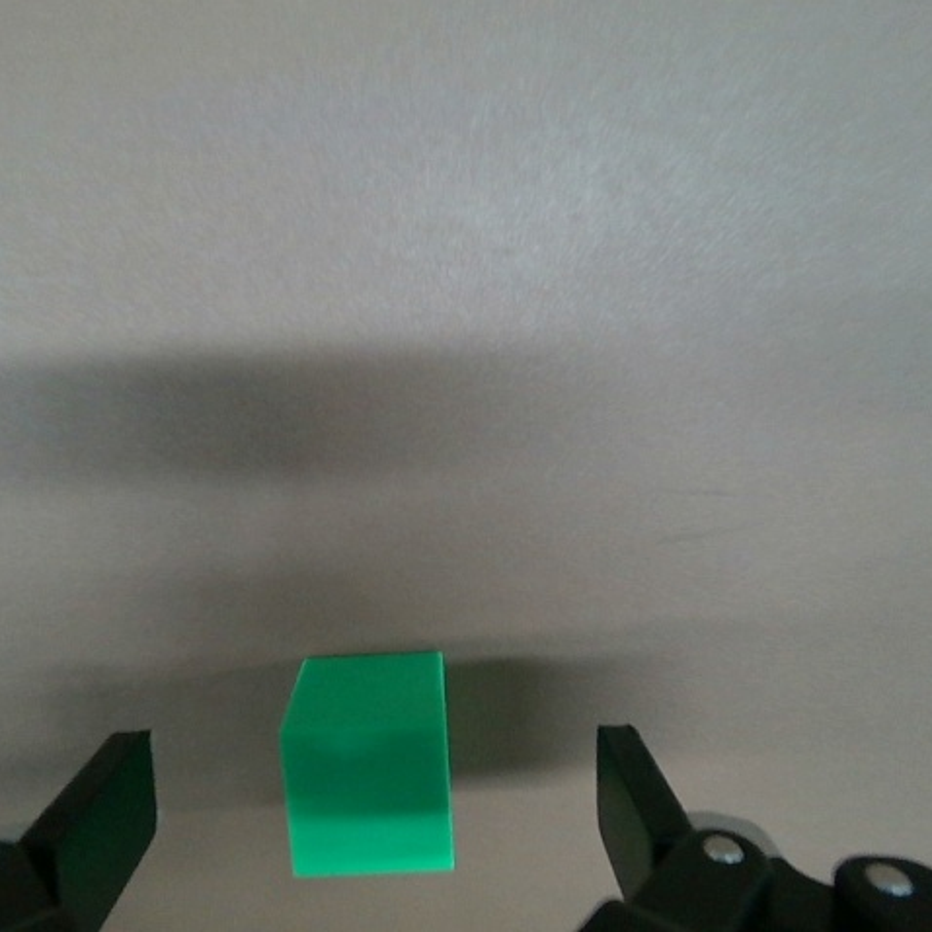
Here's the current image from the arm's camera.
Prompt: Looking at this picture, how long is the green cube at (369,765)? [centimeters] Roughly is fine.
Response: 5

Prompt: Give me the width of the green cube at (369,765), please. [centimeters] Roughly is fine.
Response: 3

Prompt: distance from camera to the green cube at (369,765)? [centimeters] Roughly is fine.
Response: 15

